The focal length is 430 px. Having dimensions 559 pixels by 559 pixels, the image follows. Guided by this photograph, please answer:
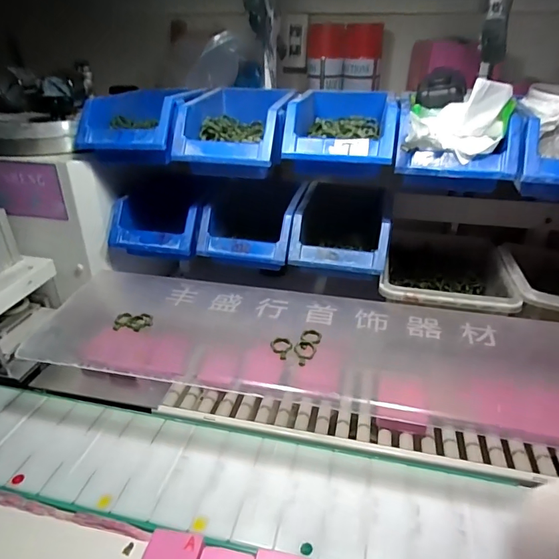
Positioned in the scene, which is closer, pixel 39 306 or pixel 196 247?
pixel 196 247

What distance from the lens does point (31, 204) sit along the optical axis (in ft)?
1.93

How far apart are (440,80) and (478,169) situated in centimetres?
11.2

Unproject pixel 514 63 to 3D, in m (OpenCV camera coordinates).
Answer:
(0.420, -0.387, 0.770)

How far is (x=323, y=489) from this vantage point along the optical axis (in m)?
0.41

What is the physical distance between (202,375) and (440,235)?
404mm

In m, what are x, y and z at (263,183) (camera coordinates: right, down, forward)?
(-0.026, -0.151, 0.677)

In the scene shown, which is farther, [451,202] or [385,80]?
[385,80]

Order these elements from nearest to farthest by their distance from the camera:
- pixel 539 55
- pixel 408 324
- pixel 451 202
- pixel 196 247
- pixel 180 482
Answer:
1. pixel 180 482
2. pixel 408 324
3. pixel 196 247
4. pixel 451 202
5. pixel 539 55

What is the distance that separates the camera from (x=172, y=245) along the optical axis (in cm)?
58.1

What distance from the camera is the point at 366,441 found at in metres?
0.47

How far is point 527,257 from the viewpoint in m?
0.63

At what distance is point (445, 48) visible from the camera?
26.92 inches

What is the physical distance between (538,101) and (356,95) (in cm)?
22.2

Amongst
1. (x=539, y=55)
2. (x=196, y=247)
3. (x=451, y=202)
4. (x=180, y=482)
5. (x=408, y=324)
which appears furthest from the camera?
(x=539, y=55)

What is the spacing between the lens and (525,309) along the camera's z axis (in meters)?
0.50

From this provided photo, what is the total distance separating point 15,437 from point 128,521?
0.573 feet

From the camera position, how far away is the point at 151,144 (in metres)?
0.51

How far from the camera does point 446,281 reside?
61.2 cm

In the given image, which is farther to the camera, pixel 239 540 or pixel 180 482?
pixel 180 482

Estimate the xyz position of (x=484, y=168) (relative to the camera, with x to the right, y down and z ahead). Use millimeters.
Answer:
(213, -115, 447)

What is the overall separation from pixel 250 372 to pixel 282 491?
0.16 metres

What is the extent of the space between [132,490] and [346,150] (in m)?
0.41
